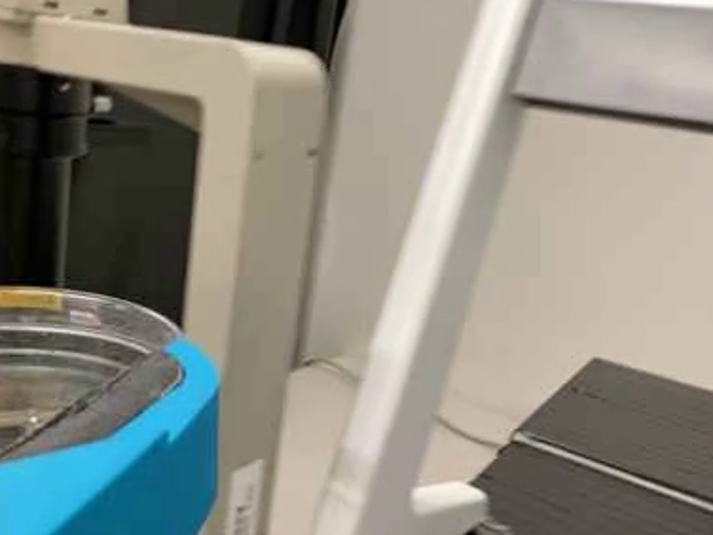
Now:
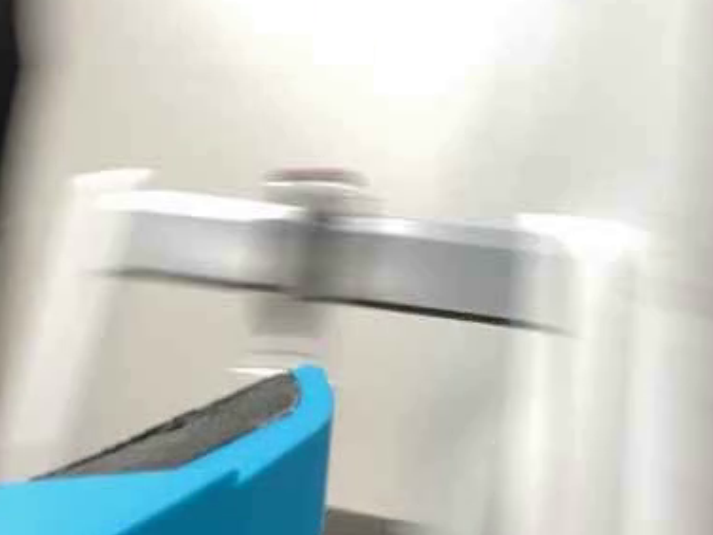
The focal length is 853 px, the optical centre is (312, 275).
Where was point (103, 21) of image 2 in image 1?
out of view
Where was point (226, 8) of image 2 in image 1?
out of view
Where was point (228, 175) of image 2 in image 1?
out of view
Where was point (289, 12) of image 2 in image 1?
out of view
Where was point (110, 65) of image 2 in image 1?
out of view
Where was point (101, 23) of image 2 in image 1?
out of view
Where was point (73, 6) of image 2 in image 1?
out of view
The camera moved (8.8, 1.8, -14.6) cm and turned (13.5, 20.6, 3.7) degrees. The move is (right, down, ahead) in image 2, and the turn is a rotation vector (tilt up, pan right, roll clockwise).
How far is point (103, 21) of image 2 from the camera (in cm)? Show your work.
In image 1: out of view, so can't triangulate
Depth ~ 119.6 cm
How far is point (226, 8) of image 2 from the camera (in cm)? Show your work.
In image 1: out of view, so can't triangulate
Depth ~ 116.0 cm
